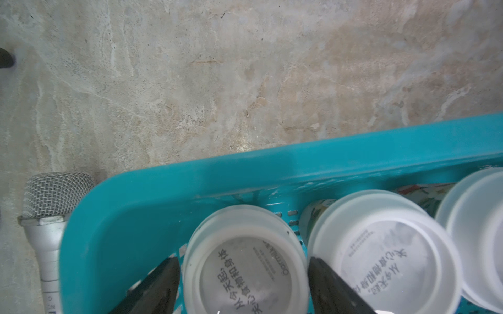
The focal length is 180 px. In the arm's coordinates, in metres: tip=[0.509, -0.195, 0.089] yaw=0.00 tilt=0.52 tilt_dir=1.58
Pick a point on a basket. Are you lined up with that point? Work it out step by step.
Basket: at (190, 176)
Spot straight below the gripper: (245, 223)
Offset right in the picture ≈ -0.021 m
Offset up in the picture ≈ 0.044 m
Picture right, in the arm's axes = (cos(yaw), sin(yaw)) = (cos(0.00), sin(0.00)) = (1.000, 0.000)
Picture up, in the arm's axes = (-sin(yaw), cos(yaw)) = (0.000, 1.000)
Move = offset right × picture right + offset up × picture up = -0.021 × (1.000, 0.000) + 0.044 × (0.000, 1.000) = (-0.021, 0.044) m
New position = tip + move = (0.509, -0.195) + (-0.021, 0.044) = (0.488, -0.151) m
Distance to move = √((-0.021)² + 0.044²) = 0.049 m
Lined up (within 0.02 m)? 0.049 ≥ 0.02, so no
